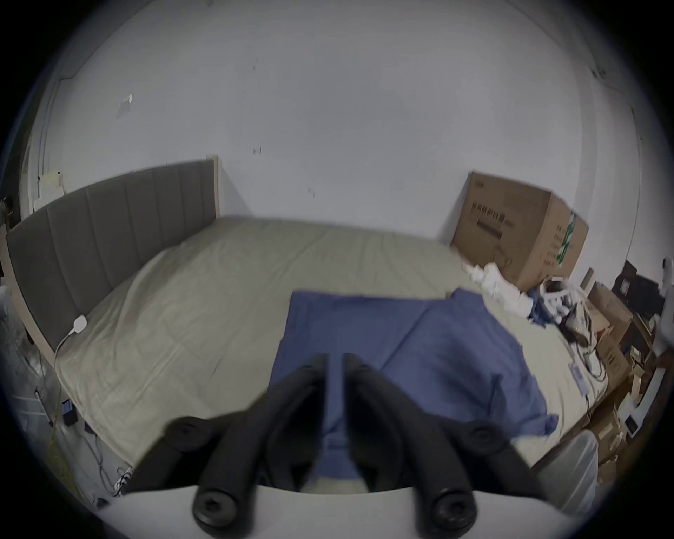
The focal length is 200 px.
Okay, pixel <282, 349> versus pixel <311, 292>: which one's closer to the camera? pixel <282, 349>
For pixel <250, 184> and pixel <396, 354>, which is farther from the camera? pixel <250, 184>
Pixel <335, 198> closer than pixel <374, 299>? nope
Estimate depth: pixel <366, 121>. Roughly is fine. 855 millimetres
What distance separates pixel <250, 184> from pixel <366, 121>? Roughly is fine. 738 millimetres
